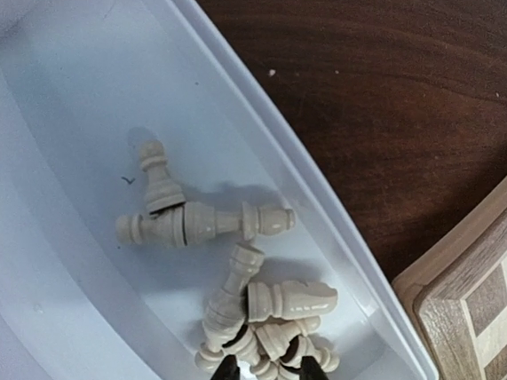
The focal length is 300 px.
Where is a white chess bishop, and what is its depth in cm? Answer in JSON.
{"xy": [289, 300], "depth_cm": 11.6}
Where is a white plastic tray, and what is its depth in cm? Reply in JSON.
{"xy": [88, 329], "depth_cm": 11.6}
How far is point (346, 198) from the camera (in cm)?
13.2
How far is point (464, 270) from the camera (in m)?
0.119
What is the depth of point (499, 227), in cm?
12.0
